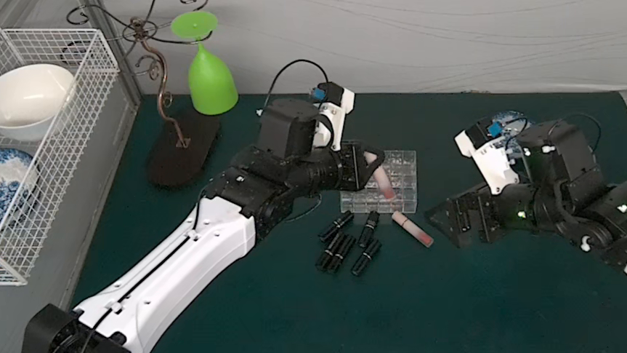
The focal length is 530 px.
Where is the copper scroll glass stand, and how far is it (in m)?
(181, 154), 1.114 m
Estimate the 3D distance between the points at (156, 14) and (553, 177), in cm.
71.3
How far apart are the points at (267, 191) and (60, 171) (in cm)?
28.9
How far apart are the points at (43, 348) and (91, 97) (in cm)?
41.0
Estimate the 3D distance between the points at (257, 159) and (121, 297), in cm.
21.9
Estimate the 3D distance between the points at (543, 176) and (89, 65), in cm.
61.4
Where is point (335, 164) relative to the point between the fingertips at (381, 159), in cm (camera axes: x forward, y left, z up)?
-9.6, 6.3, -0.3
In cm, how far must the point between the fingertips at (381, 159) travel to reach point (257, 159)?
22.7
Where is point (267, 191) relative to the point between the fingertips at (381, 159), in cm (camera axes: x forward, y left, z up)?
-21.3, 13.0, -2.8
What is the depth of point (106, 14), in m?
1.069
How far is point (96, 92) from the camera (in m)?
0.764
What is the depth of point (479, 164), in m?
0.669
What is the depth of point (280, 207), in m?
0.605
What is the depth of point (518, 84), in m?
1.272
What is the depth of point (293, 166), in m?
0.659
